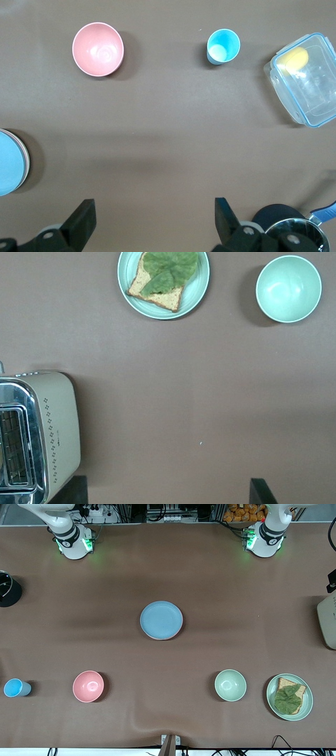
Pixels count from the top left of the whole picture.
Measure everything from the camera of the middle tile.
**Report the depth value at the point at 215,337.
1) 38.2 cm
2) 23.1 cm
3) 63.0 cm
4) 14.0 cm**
3

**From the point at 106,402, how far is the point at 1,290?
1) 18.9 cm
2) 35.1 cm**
2

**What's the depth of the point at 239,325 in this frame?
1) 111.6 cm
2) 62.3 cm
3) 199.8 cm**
2

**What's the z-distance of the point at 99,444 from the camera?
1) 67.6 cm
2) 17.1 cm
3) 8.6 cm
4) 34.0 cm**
1

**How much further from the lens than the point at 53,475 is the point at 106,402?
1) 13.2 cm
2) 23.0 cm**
1

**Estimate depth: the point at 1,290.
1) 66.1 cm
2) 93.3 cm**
1

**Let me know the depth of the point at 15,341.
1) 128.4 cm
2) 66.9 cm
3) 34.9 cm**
2

